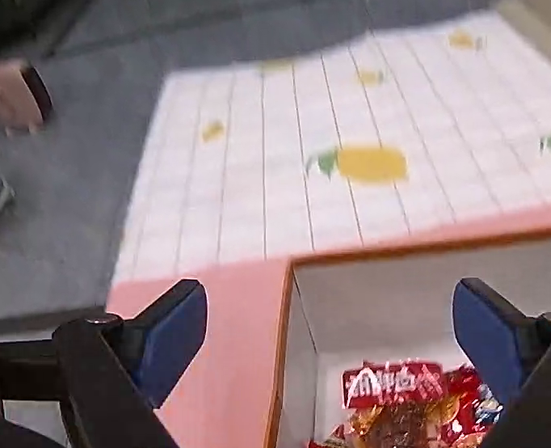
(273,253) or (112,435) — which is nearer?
(112,435)

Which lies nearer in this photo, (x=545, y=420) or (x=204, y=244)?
(x=545, y=420)

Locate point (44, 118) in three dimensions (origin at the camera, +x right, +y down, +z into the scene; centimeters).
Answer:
(-78.0, -33.3, 189.5)

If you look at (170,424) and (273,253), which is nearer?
(170,424)

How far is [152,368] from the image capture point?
11.0 centimetres

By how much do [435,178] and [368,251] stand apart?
0.857ft

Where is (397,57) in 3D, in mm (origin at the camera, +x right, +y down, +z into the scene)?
(185, -252, 876)

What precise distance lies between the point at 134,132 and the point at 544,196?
1.383 metres

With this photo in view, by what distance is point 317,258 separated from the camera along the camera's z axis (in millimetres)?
419

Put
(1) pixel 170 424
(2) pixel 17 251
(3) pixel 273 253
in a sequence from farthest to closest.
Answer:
(2) pixel 17 251 → (3) pixel 273 253 → (1) pixel 170 424

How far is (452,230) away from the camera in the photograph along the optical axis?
56.8cm

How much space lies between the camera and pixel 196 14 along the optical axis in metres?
2.529

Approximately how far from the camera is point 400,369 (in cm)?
38.0

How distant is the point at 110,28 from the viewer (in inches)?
104.00

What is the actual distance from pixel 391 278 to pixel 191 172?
39.0 cm

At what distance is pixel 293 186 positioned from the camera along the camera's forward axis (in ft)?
2.233

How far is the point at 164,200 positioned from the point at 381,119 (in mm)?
290

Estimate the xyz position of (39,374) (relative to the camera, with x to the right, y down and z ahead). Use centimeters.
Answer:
(-4.0, 2.6, 9.6)

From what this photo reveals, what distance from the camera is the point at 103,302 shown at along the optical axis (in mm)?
1195

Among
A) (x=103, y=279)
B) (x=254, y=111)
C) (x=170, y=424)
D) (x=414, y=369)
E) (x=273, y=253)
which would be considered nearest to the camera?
(x=414, y=369)

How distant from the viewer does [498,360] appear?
0.115m

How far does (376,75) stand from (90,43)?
203.0 cm

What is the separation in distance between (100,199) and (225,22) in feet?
3.963
